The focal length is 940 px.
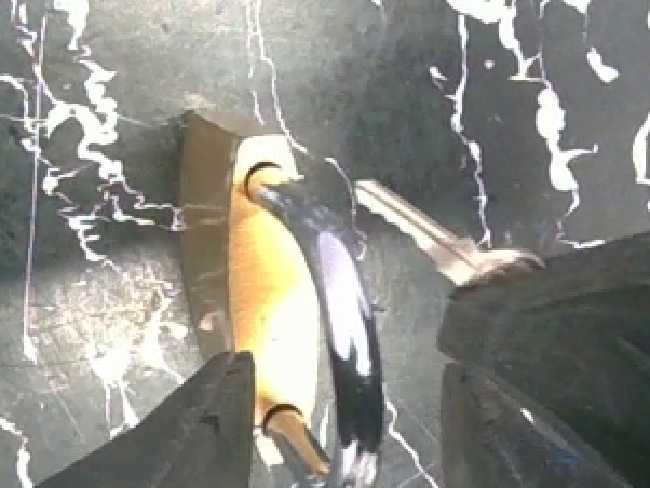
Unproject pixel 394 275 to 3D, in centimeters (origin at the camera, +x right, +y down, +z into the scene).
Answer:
(1.8, 0.8, 24.2)

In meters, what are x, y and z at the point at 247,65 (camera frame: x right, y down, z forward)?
(-0.018, -0.041, 0.217)

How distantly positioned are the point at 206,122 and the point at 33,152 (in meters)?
0.040

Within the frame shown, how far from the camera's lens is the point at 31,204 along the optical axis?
0.209 metres

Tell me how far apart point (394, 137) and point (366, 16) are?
3.0 centimetres

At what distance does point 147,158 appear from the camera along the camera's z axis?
0.215 meters

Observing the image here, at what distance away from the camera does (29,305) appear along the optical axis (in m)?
0.215

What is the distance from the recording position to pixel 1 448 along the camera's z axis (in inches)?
8.68

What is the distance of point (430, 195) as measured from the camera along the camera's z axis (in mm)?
239

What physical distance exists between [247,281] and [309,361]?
0.067ft

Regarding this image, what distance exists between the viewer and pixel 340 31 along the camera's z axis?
222mm

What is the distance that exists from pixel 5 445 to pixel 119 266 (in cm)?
5.1

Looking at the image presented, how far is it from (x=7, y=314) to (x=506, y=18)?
140mm

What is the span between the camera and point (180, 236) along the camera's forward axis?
0.222 m

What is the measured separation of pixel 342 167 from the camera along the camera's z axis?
0.230 meters

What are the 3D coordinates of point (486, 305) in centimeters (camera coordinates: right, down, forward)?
(3.0, 1.2, 17.4)

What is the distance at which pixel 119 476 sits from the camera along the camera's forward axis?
0.094 m
